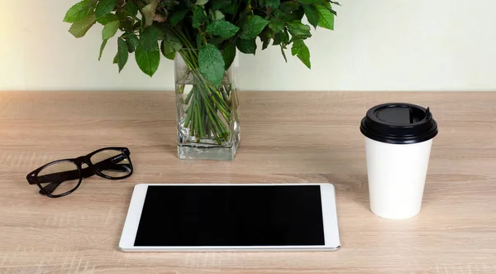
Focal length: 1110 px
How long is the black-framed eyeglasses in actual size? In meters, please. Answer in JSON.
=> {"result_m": 0.13}
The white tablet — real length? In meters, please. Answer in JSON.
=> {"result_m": 0.25}
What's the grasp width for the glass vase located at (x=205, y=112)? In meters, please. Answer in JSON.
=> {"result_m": 0.08}
